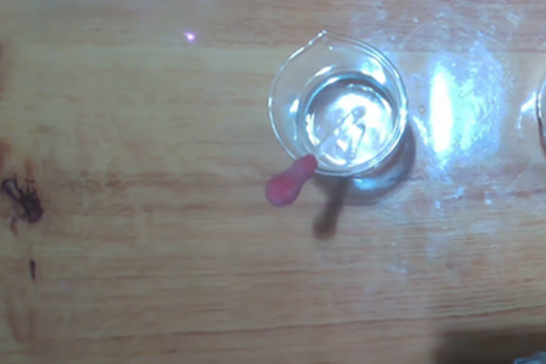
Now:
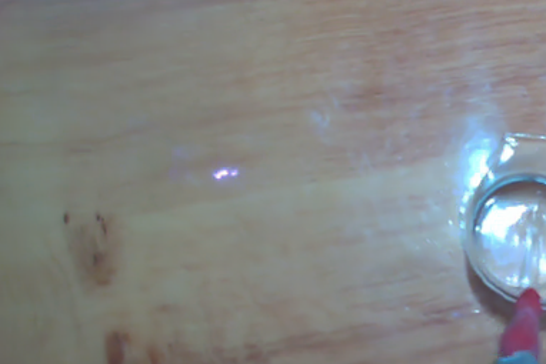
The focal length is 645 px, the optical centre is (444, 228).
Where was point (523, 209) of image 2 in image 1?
[357, 103]
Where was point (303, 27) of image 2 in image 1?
out of view
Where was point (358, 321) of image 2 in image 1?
[205, 170]
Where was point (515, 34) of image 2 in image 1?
out of view
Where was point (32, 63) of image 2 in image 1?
out of view
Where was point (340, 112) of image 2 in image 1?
out of view
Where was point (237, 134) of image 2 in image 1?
out of view
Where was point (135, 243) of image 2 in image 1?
[25, 69]
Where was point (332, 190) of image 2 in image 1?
[201, 56]
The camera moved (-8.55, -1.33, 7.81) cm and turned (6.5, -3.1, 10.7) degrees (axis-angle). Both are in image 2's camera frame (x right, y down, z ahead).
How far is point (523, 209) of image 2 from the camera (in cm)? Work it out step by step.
Match in image 1: (357, 103)
Lens distortion: small
Corrected for the turn = (357, 103) rotated by (-6.5, 3.1, -10.7) degrees = (379, 192)
Shift in x = 379 - 523 = -144 px
Pixels from centre = 379 - 444 = -65 px
Depth = (focal length * move right - pixels from centre * move ahead) / shift = (645 * (-8.55) - (-65) * 7.81) / (-144) = (-5514.75 - (-507.65)) / (-144) = -5007.1 / (-144) = 34.8 cm
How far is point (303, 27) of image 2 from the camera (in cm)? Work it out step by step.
Match in image 1: out of view, so can't triangulate
Depth by eye ≈ 37.0 cm
